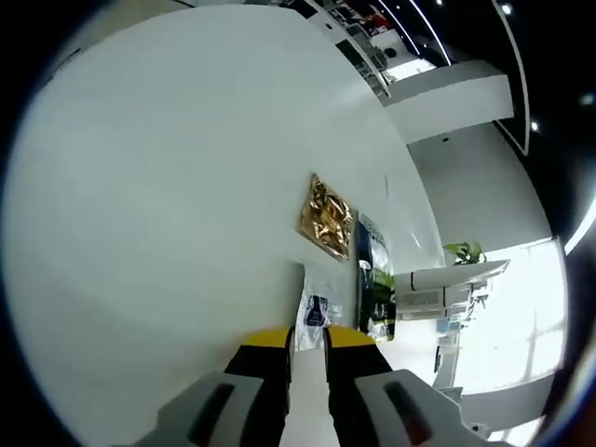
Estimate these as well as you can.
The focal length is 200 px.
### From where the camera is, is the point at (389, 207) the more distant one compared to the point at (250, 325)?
Yes.

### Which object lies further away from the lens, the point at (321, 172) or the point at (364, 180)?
The point at (364, 180).

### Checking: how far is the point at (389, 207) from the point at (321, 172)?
203 mm.

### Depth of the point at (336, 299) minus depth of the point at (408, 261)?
-209 mm.

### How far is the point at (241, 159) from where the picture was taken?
122 mm.

